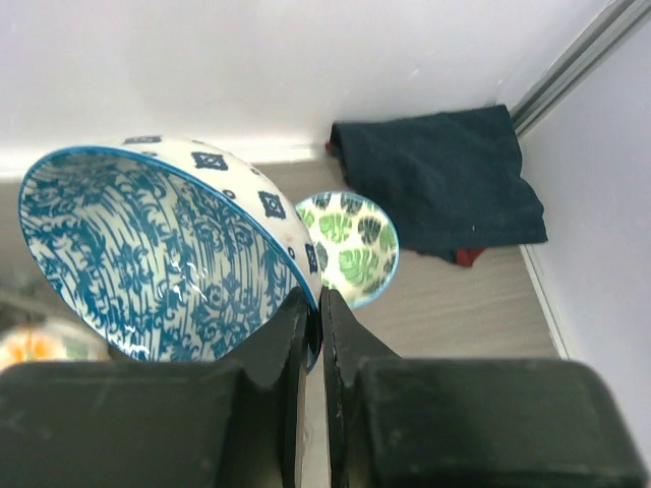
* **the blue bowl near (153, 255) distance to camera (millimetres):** 177
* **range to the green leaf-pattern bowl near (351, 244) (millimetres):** 441
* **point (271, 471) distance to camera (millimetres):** 65
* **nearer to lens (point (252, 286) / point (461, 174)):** point (252, 286)
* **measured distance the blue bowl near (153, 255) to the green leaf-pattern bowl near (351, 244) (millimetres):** 286
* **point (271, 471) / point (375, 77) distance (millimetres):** 461
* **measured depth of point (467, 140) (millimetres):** 524
